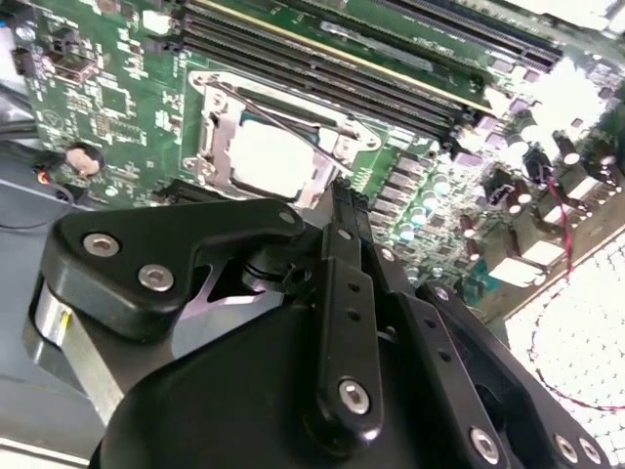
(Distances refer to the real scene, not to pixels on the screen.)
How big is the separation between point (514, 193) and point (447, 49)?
0.084 metres

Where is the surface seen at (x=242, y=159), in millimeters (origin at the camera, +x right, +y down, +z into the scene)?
(-38, -41, 216)

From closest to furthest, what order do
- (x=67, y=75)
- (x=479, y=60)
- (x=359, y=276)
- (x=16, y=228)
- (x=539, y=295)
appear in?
(x=359, y=276)
(x=479, y=60)
(x=67, y=75)
(x=539, y=295)
(x=16, y=228)

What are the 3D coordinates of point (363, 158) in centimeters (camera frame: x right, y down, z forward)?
(2.9, -4.0, 21.2)

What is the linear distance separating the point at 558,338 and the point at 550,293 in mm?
25

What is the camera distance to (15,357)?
19.8cm

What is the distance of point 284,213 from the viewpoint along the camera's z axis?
0.114m

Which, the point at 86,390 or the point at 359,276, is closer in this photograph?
the point at 86,390

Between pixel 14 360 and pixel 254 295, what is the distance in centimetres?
17.2

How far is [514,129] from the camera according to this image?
187 millimetres

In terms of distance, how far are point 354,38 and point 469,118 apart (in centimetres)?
6.2

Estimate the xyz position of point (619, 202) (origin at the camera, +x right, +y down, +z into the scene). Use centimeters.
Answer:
(14.5, -1.4, 17.9)

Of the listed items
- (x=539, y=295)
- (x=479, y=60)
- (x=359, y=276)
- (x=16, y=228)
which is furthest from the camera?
(x=16, y=228)

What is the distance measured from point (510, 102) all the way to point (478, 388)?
0.134 meters

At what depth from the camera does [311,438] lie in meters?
0.060

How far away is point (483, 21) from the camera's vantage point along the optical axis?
0.150 m

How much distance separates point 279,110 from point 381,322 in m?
0.131

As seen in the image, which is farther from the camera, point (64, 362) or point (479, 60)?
point (479, 60)

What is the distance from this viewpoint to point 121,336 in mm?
70

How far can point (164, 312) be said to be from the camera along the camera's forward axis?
0.069 metres

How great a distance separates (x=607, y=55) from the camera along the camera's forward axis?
97 mm

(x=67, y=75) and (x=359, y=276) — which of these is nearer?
(x=359, y=276)

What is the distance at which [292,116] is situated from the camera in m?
0.194
